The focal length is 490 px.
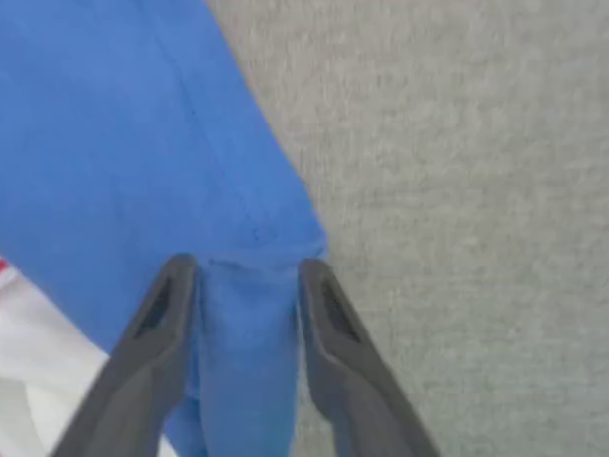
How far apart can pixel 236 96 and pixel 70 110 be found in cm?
5.5

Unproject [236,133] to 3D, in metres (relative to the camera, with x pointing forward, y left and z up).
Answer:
(0.145, 0.020, 0.028)

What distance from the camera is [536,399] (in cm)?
13.0

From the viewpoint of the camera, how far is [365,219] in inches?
5.31

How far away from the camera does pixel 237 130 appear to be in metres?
0.14

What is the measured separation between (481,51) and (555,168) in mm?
35

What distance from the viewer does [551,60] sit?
0.436 ft

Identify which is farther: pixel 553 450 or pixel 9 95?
pixel 9 95

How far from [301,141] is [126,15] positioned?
0.07m

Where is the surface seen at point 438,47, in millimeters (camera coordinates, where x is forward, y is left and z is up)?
(135, -35, 48)

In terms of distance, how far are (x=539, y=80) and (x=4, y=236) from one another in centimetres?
15.7

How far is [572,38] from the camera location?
13.3 centimetres

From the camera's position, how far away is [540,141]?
132mm

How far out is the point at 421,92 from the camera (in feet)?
0.44

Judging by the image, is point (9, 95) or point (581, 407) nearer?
point (581, 407)

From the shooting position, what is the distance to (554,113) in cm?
13.2

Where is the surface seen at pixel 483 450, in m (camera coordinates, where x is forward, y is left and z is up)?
(0.130, -0.044, -0.055)

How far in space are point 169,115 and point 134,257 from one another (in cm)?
4.5

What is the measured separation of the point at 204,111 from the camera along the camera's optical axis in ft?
0.48

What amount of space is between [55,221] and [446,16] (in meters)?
0.13
